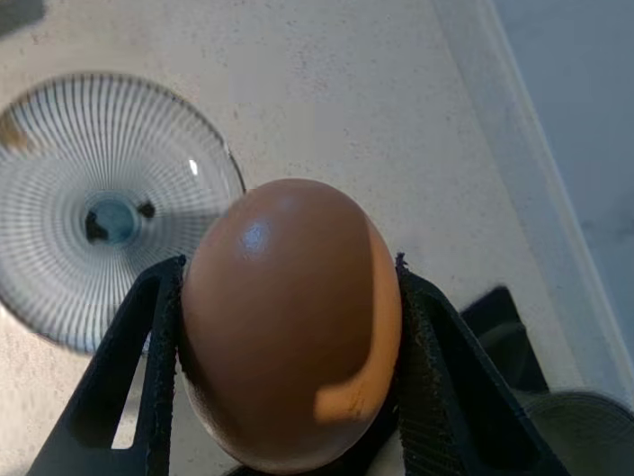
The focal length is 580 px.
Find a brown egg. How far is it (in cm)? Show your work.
Location: (290, 296)
Opposite edges: (184, 324), (400, 328)
Apparent size = √((400 - 184)² + (328 - 324)²) = 216 px
Real size ≈ 4.0 cm
Distance from the camera = focal length × real size / apparent size = 580 × 4.0 / 216 = 10.7 cm
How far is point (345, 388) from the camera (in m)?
0.103
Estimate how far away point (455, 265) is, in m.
0.516
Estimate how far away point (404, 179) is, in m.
0.502
